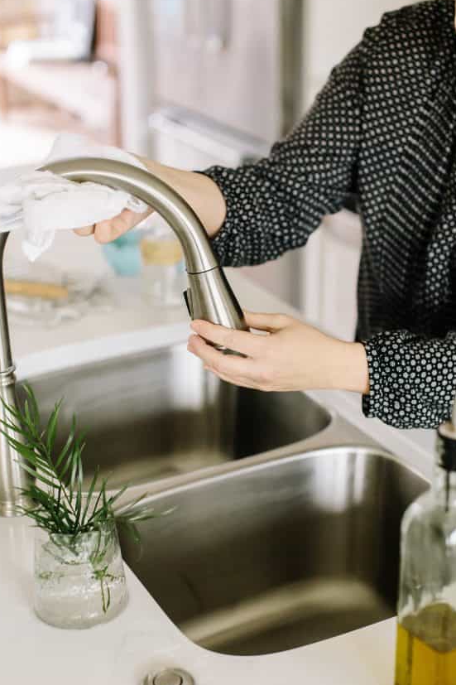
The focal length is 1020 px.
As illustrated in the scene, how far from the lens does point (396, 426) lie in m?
1.21

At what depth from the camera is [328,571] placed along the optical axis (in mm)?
1379

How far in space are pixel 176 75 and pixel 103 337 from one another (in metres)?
2.63

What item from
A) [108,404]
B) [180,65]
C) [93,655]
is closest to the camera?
[93,655]

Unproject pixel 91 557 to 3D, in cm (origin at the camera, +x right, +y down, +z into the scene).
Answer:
(-13, 20, 94)

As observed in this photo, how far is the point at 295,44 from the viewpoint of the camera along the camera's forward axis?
3.29 m

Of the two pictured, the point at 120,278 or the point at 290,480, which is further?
the point at 120,278

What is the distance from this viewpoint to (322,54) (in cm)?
321

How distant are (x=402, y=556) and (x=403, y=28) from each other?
963 mm

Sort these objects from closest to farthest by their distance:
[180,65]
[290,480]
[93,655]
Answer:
1. [93,655]
2. [290,480]
3. [180,65]

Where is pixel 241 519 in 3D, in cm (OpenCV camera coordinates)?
(2, 23, 130)

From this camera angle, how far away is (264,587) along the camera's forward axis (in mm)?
1367

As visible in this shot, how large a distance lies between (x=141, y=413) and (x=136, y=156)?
1.68 feet

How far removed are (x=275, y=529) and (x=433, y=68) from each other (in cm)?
69

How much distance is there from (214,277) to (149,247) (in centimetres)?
72

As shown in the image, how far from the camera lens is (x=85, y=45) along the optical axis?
6.65 m

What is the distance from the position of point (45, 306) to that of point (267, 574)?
0.58 meters

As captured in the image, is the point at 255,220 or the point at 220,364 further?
the point at 255,220

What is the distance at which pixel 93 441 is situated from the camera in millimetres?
1616

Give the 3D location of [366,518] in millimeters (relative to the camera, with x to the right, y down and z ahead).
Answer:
(182, 232, 1339)

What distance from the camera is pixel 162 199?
0.95 meters

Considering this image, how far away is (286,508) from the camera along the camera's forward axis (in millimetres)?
1323

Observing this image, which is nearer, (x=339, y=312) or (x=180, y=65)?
(x=339, y=312)
